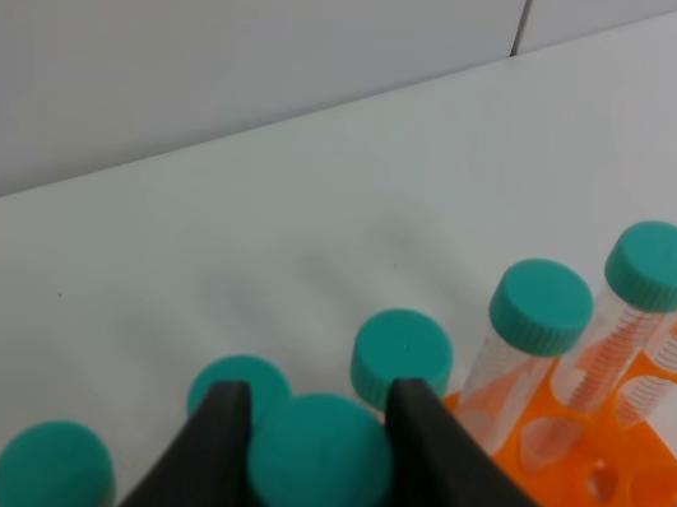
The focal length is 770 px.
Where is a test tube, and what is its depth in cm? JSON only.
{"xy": [320, 466], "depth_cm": 10.2}
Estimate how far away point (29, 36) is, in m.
0.321
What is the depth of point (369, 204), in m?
0.372
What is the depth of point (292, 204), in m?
0.368
